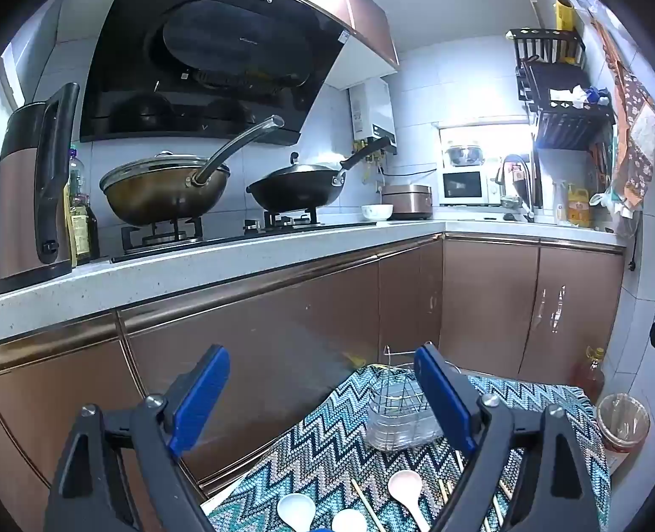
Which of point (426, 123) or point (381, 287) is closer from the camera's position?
point (381, 287)

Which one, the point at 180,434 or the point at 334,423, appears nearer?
the point at 180,434

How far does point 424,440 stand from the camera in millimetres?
340

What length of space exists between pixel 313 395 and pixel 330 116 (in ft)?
4.607

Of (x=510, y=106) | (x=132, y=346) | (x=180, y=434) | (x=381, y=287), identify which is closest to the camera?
(x=180, y=434)

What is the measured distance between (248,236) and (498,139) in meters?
1.676

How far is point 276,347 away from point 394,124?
5.941 feet

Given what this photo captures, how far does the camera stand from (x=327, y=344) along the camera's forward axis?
20.36 inches

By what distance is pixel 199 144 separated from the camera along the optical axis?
31.72 inches

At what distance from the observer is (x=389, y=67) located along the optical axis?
1066 millimetres

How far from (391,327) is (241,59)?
0.984 metres

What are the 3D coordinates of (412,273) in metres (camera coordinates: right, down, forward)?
(0.283, 0.025, 0.831)

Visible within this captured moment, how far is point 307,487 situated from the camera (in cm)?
27.8

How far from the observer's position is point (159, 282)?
0.265 metres

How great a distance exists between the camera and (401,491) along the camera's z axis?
0.809ft

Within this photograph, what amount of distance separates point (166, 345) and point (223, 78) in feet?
2.680

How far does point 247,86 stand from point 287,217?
1.668 ft

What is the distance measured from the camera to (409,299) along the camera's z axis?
0.828 m

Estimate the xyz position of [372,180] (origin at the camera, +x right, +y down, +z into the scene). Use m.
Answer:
(0.301, -0.573, 1.654)

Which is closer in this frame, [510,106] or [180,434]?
[180,434]

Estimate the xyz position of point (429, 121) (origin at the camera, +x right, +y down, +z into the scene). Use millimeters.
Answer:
(715, -1009, 1513)

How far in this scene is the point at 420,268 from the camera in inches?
34.82

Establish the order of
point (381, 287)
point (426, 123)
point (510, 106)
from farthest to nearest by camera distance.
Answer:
1. point (426, 123)
2. point (510, 106)
3. point (381, 287)
